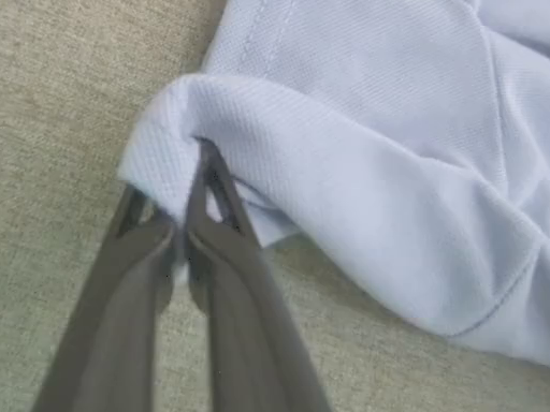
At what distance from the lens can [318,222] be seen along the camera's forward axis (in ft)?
0.397

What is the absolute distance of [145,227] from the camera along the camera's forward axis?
8.1 cm

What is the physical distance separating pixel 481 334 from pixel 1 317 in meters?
0.125

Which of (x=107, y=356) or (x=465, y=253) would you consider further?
(x=465, y=253)

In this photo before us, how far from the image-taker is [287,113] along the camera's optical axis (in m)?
0.107

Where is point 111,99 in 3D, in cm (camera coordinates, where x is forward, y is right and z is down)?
(13.6, -4.4, -2.9)

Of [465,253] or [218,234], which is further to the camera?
[465,253]

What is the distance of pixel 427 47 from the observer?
0.532ft

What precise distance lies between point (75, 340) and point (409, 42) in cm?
13.2

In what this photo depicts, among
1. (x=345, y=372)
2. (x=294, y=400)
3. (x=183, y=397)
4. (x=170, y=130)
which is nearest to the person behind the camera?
(x=294, y=400)

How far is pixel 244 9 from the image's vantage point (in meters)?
0.144

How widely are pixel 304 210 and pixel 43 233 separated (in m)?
0.065

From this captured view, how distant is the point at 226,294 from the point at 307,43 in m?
0.097

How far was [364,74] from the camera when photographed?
15.7 cm

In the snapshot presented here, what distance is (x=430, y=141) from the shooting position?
16.7 cm

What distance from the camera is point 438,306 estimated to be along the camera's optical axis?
15.1 centimetres

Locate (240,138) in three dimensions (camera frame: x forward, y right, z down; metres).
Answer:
(0.102, -0.007, -0.013)

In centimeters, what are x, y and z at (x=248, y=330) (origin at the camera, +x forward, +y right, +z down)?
(6.9, -0.4, 1.5)

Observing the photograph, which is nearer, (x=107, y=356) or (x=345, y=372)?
(x=107, y=356)

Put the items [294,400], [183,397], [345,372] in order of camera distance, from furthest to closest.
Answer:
[345,372]
[183,397]
[294,400]

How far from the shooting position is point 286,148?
0.108 meters

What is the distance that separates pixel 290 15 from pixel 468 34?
57 mm

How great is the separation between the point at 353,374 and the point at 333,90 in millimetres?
83
